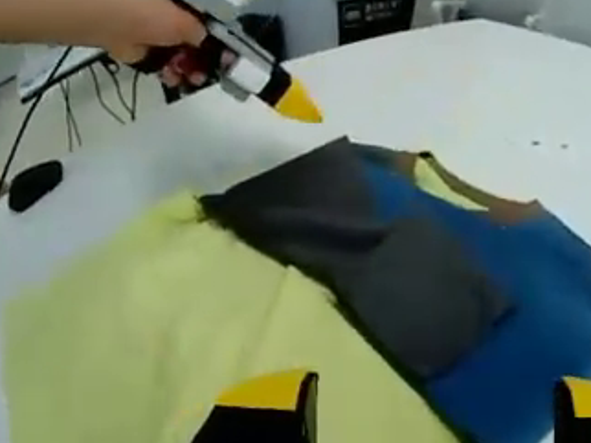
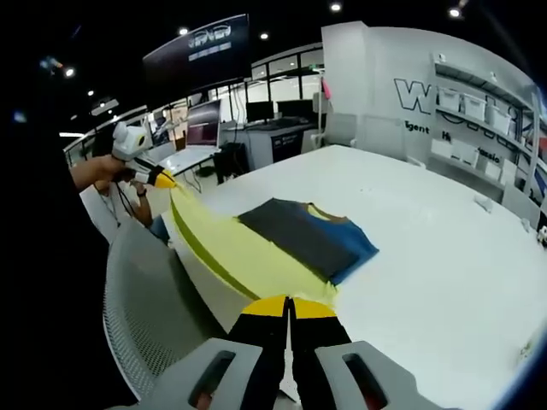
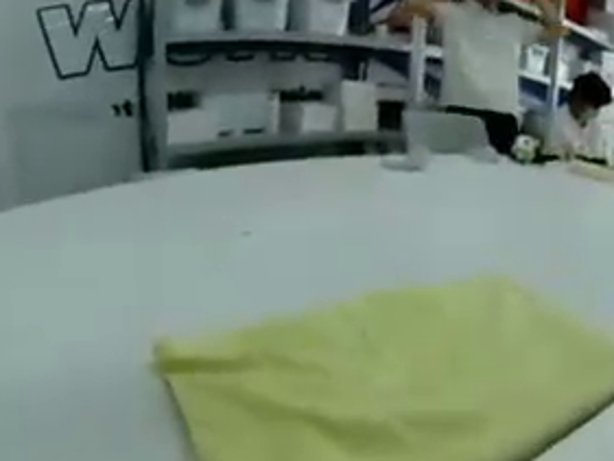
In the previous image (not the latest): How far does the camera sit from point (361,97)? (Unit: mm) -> 2016 millimeters, roughly.
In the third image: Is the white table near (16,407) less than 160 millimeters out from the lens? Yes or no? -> no
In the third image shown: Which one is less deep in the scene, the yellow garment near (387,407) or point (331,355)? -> The yellow garment near (387,407) is nearer.
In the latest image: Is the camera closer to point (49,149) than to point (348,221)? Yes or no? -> no
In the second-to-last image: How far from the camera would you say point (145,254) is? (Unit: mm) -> Estimated at 255 millimeters.
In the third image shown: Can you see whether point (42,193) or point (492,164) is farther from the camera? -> Point (42,193).
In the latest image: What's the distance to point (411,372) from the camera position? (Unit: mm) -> Looks like 328 millimeters.
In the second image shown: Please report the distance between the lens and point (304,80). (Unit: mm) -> Somewhere near 3098 millimeters.
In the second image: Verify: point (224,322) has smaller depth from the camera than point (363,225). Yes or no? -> yes
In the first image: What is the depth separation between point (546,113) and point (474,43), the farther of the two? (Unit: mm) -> By about 280 millimeters.
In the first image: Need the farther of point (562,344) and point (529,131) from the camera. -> Point (529,131), I'd say.
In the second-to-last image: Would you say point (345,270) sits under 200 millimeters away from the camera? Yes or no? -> no
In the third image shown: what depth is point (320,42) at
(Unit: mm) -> 2367 millimeters, roughly.
